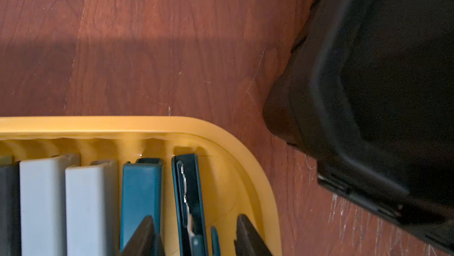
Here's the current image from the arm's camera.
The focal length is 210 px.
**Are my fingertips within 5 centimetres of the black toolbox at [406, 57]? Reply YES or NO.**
NO.

